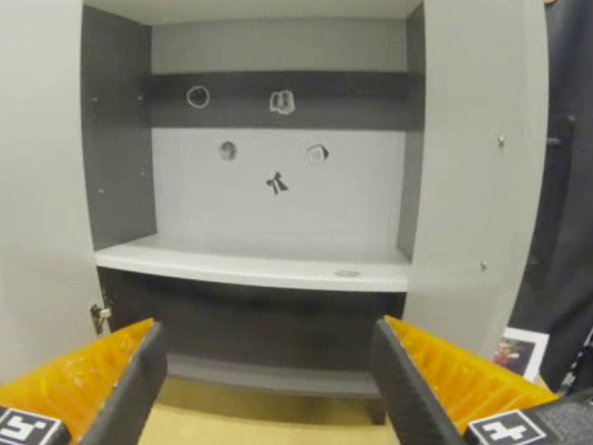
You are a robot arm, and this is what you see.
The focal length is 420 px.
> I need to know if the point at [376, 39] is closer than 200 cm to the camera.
yep
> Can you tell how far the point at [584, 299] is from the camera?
That's 105.7 cm.
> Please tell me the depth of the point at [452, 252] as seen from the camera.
Depth: 38.8 cm.
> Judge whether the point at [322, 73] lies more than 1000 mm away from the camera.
nope
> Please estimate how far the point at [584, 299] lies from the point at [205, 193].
~119.3 cm
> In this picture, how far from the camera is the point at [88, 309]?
Approximately 62.8 cm.
